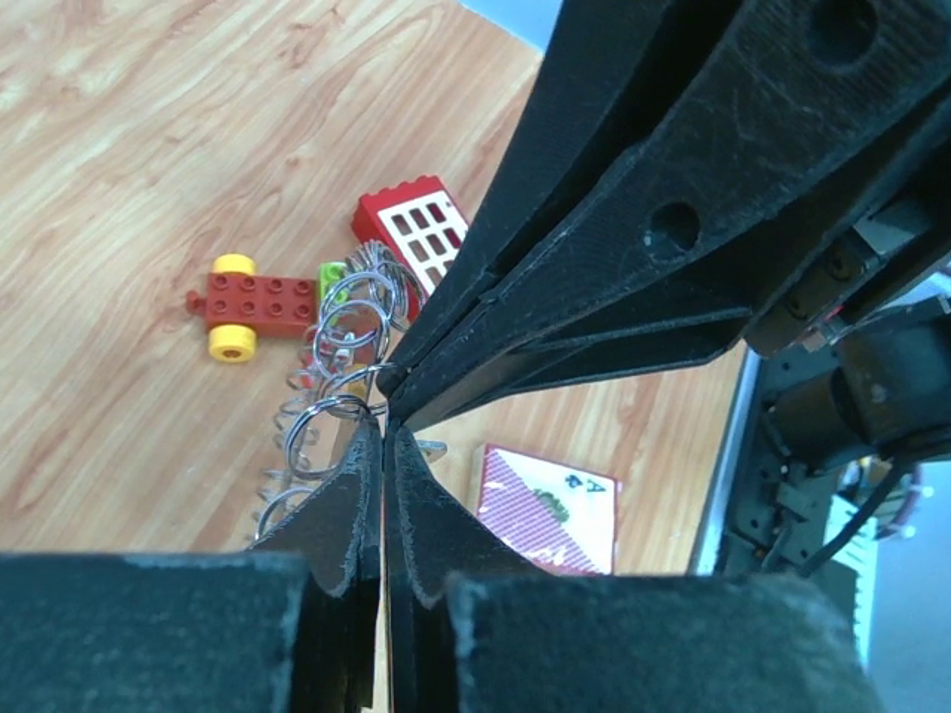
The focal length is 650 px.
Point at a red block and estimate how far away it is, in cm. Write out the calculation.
Location: (262, 303)
Endpoints: (250, 328), (253, 277)
Span in pixels = sqrt((253 - 250)^2 + (328 - 277)^2) = 51 px
True span ≈ 3.0 cm
Distance from the camera = focal length * true span / span in pixels = 650 * 3.0 / 51 = 38.2 cm
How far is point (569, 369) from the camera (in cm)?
14.8
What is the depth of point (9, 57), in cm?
43.6
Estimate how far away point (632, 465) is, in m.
0.434
